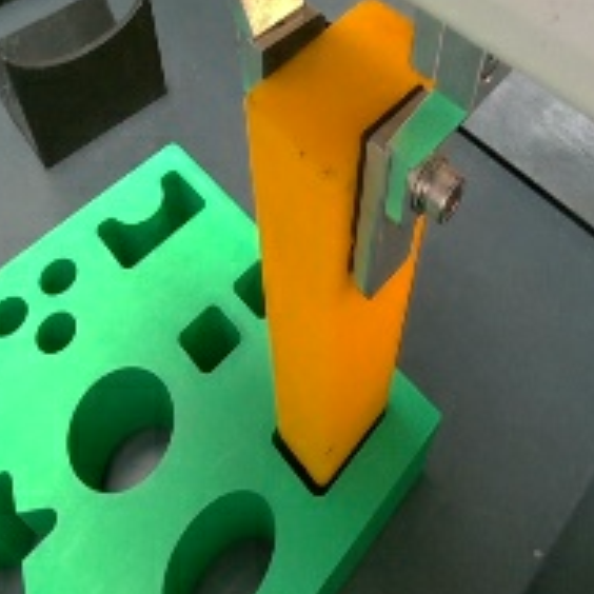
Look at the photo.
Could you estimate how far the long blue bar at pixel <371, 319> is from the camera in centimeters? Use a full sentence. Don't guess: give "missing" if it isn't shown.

missing

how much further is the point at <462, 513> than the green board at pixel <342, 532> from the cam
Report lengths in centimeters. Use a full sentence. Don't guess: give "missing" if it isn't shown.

The extra depth of the point at <462, 513> over the green board at pixel <342, 532> is 5.2 cm.

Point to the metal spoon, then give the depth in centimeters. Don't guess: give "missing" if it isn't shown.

missing

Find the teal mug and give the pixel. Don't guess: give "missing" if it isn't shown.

missing

